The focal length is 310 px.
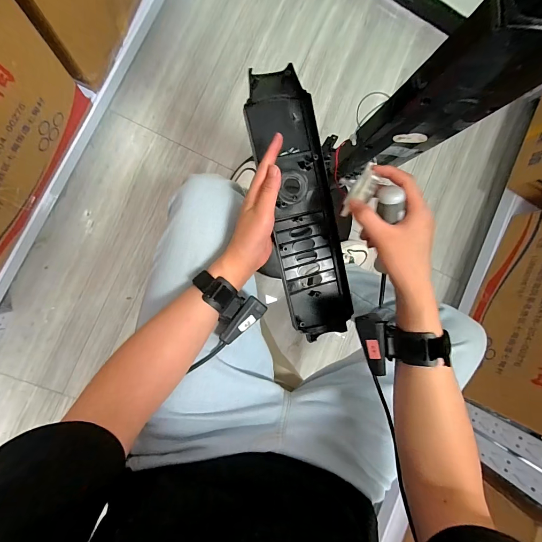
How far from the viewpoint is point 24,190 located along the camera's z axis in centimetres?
69.0

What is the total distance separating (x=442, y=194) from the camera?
3.853ft

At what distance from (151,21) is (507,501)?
152.5 centimetres

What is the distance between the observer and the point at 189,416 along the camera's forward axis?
1.334ft

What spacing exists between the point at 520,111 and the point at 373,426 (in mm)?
1453

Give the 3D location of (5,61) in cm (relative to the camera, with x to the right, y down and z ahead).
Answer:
(-43.2, -34.1, 50.6)

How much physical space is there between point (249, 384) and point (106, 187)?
2.597 ft

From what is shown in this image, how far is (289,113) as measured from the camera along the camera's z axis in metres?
0.422

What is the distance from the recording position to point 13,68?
524 millimetres

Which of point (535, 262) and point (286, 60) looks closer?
point (535, 262)

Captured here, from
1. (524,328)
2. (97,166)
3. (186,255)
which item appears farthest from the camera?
(97,166)

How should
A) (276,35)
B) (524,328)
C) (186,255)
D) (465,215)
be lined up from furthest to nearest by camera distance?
(465,215), (276,35), (524,328), (186,255)

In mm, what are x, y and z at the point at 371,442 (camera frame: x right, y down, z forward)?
(151, 259, 469)

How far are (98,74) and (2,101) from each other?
293 millimetres

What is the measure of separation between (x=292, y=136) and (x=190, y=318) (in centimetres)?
28.2

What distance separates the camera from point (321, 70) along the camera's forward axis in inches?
42.52

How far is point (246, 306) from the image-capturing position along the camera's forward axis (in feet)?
1.330

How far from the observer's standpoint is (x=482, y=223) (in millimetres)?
1221

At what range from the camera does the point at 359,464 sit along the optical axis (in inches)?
17.40

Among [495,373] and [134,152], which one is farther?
[134,152]

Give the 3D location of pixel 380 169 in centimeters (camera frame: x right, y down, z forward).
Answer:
(12.8, -11.9, 36.4)

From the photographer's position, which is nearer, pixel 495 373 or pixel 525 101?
pixel 495 373

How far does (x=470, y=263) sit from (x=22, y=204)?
139.1 cm
